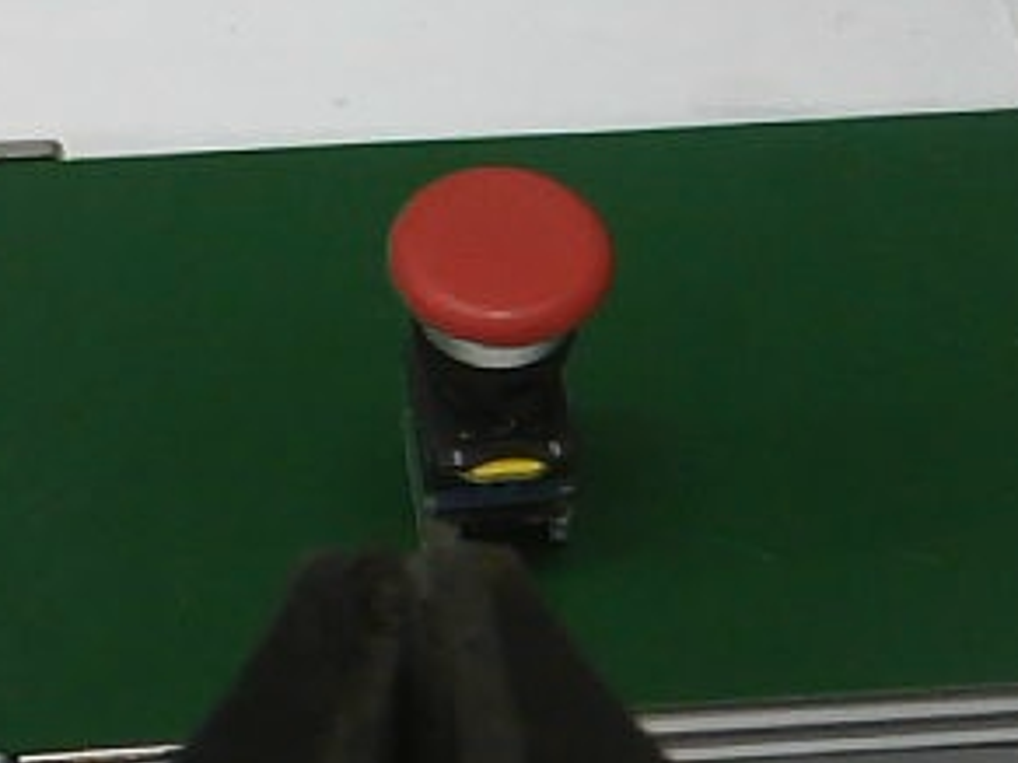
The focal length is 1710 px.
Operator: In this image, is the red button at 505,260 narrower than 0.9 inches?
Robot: No.
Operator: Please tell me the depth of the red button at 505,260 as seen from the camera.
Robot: Around 11 inches.
